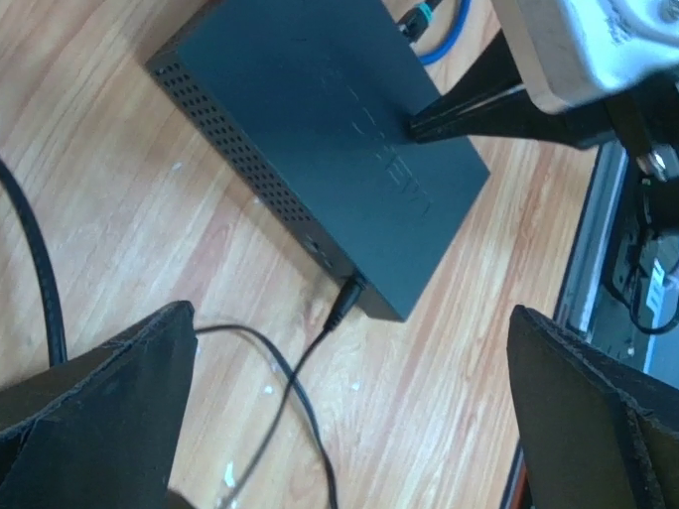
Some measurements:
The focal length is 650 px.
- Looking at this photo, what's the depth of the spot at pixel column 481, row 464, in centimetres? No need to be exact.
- I'd say 40 centimetres.
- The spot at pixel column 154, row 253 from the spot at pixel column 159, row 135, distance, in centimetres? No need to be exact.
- I'd say 5 centimetres.
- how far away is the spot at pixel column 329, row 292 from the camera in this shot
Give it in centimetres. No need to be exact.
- Close to 31 centimetres.
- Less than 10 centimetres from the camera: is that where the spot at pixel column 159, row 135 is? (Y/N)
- N
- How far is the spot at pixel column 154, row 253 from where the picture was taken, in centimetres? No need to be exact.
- The spot at pixel column 154, row 253 sits about 25 centimetres away.
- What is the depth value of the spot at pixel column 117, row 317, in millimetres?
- I'd estimate 238 millimetres.
